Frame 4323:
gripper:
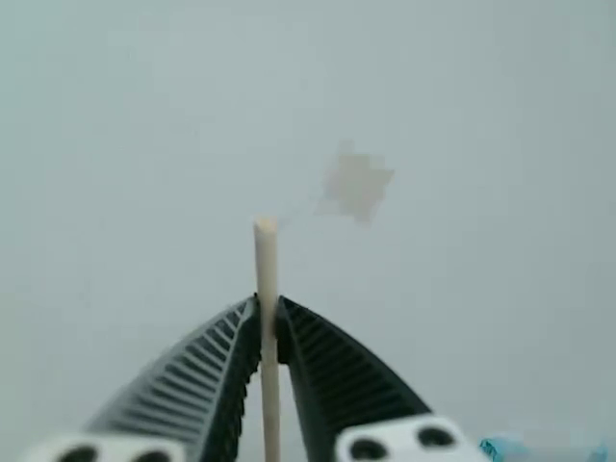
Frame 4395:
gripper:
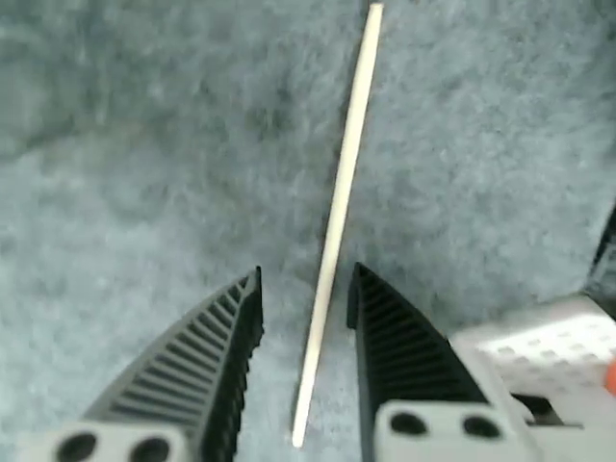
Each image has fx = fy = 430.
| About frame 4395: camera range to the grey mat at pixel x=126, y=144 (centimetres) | 15 |
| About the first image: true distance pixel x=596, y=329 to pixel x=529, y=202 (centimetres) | 21 |
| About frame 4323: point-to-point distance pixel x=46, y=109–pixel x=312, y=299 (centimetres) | 25 |
